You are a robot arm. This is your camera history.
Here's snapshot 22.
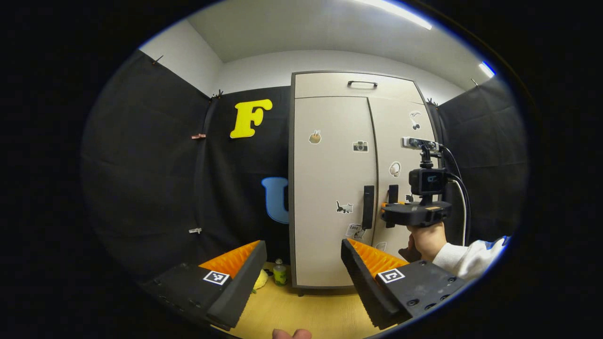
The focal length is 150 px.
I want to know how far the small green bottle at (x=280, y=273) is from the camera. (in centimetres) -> Seen from the camera, the small green bottle at (x=280, y=273) lies at a depth of 52.2 centimeters.
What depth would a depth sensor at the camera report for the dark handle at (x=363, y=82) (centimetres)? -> The distance between the camera and the dark handle at (x=363, y=82) comes out to 44.1 centimeters.
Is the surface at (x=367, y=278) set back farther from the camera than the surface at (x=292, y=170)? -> no
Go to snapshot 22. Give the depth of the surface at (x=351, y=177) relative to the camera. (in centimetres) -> The scene depth at the surface at (x=351, y=177) is 43.5 centimeters.
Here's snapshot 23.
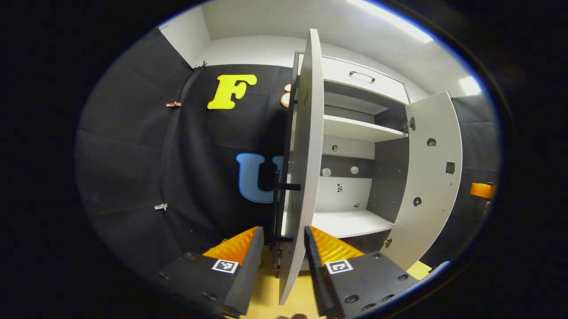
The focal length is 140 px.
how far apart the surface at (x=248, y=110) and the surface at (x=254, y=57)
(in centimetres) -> The surface at (x=254, y=57) lies at a distance from the surface at (x=248, y=110) of about 20.8 centimeters.
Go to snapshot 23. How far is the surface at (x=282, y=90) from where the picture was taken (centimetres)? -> From the lens, the surface at (x=282, y=90) is about 31.3 centimeters away.
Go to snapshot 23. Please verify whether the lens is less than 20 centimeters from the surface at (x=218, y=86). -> no
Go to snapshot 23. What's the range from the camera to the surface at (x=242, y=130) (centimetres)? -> In camera coordinates, the surface at (x=242, y=130) has a depth of 33.3 centimeters.
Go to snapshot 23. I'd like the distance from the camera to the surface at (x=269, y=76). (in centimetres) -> The camera is separated from the surface at (x=269, y=76) by 30.9 centimeters.
